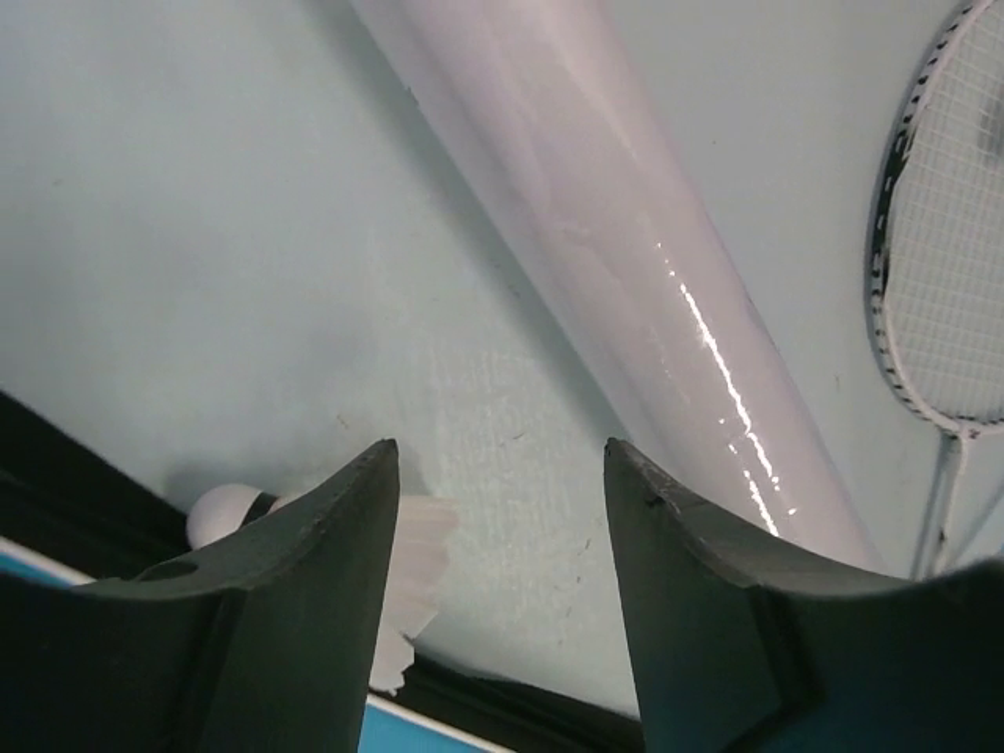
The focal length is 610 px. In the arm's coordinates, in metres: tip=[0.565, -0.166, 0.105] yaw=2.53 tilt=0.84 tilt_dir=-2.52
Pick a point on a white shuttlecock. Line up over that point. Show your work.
White shuttlecock: at (427, 518)
Spot straight below the gripper: (421, 405)
Gap right in the picture ~ 0.002 m
Gap up in the picture ~ -0.044 m
Picture right, in the arm's axes = (cos(yaw), sin(yaw)) = (cos(2.53), sin(2.53)) = (-0.819, 0.574)
Picture up, in the arm's axes = (-sin(yaw), cos(yaw)) = (-0.574, -0.819)
Move = gap right * picture right + gap up * picture up = 0.002 * (-0.819, 0.574) + (-0.044) * (-0.574, -0.819) = (0.024, 0.037) m
Goal = tip + move = (0.565, -0.166) + (0.024, 0.037) = (0.589, -0.129) m
Length of the move = sqrt(0.024**2 + 0.037**2) = 0.044 m
Lined up before the move (within 0.02 m)? 0.044 >= 0.02, so no
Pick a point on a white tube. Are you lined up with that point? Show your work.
White tube: at (524, 85)
Spot straight below the gripper: (421, 405)
Gap right in the picture ~ 0.018 m
Gap up in the picture ~ 0.098 m
Picture right, in the arm's axes = (cos(yaw), sin(yaw)) = (cos(2.53), sin(2.53)) = (-0.819, 0.574)
Picture up, in the arm's axes = (-sin(yaw), cos(yaw)) = (-0.574, -0.819)
Move = gap right * picture right + gap up * picture up = 0.018 * (-0.819, 0.574) + 0.098 * (-0.574, -0.819) = (-0.071, -0.070) m
Goal = tip + move = (0.565, -0.166) + (-0.071, -0.070) = (0.494, -0.236) m
Length of the move = sqrt((-0.071)**2 + (-0.070)**2) = 0.100 m
Lined up (within 0.02 m)? 0.100 >= 0.02, so no
